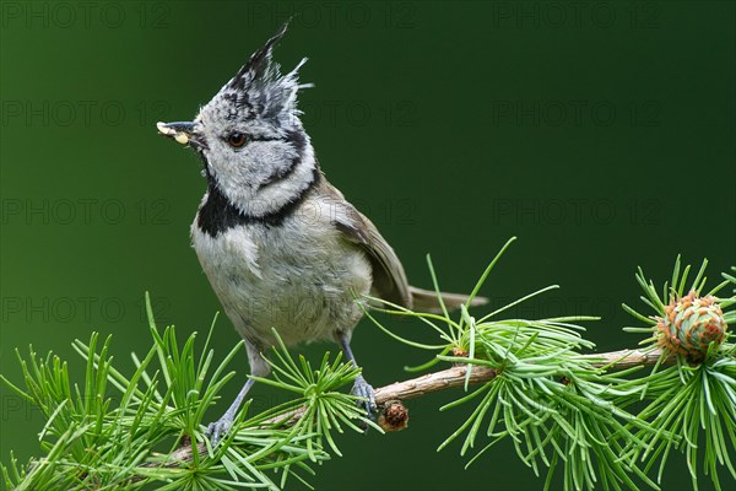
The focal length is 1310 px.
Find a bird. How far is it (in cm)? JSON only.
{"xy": [282, 227], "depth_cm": 31.9}
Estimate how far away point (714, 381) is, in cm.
22.9
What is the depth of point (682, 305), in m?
0.228
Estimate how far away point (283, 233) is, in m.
0.318
